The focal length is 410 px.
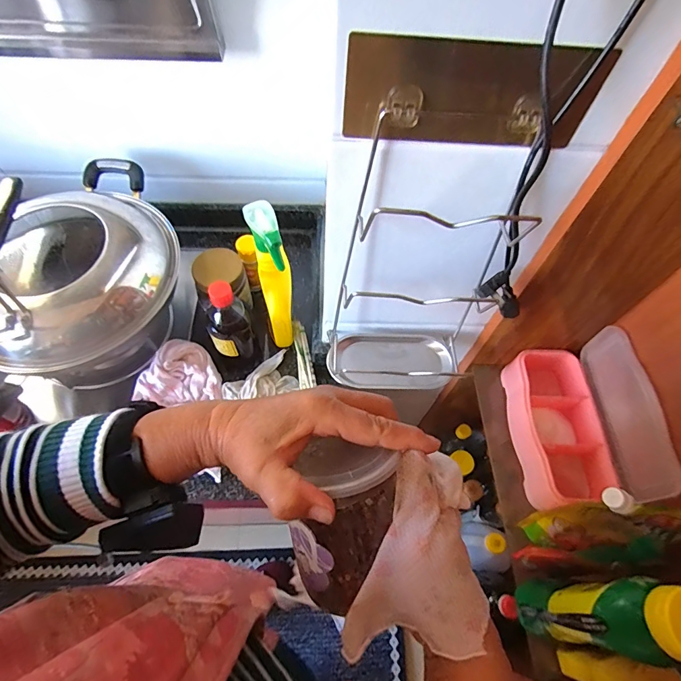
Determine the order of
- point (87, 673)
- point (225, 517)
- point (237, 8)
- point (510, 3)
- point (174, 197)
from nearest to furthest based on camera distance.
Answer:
point (87, 673) → point (510, 3) → point (237, 8) → point (174, 197) → point (225, 517)

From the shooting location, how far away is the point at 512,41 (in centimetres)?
28.7

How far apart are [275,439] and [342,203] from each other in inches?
10.53

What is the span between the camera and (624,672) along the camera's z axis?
0.40m

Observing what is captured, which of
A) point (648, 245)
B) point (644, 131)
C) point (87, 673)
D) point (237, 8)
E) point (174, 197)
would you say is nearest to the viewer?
point (87, 673)

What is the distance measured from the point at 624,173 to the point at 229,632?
470 mm

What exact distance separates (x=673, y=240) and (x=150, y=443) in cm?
53.5

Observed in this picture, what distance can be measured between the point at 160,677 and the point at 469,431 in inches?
30.31

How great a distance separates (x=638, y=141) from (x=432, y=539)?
1.158 feet

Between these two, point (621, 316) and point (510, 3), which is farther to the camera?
point (621, 316)

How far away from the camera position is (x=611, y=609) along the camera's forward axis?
36.2cm

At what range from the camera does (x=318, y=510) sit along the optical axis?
235mm

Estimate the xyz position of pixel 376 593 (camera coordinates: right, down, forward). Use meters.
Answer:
(0.023, 0.159, 0.257)

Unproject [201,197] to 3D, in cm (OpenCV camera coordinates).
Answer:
(-26.1, -26.8, 76.3)

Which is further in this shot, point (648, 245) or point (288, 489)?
point (648, 245)

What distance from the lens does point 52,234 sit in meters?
0.56

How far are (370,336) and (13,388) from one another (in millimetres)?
466

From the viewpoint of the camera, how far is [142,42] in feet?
1.67

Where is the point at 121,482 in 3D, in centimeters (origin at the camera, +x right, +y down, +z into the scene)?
(-15.1, 9.8, 28.2)

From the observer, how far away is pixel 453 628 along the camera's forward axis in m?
0.24

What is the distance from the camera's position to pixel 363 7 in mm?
273

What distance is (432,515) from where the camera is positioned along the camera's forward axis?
0.846 feet

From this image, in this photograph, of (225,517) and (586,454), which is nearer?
(586,454)
